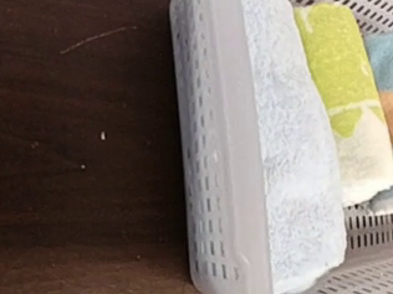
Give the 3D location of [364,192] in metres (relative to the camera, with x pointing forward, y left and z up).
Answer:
(0.255, -0.109, -0.028)

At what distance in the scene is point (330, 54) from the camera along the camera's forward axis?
26.2 cm

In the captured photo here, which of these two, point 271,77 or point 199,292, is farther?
point 199,292

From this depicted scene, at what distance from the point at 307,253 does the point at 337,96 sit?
10.6 centimetres

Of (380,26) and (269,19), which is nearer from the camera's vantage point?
(269,19)

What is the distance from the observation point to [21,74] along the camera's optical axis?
0.211 meters

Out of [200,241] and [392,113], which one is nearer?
[200,241]

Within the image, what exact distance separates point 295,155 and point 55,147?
0.126 m

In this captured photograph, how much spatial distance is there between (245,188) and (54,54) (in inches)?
5.61

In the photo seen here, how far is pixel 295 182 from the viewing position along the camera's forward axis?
0.697 feet

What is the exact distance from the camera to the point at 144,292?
22.3cm

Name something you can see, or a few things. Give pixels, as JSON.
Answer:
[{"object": "basket", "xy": [223, 180]}]

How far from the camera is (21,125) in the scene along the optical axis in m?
0.205

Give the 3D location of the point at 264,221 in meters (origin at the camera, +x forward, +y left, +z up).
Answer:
(0.143, -0.024, -0.026)

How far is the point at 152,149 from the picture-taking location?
0.805ft

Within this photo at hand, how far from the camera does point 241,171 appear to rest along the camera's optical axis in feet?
0.474

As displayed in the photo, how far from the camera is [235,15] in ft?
0.516
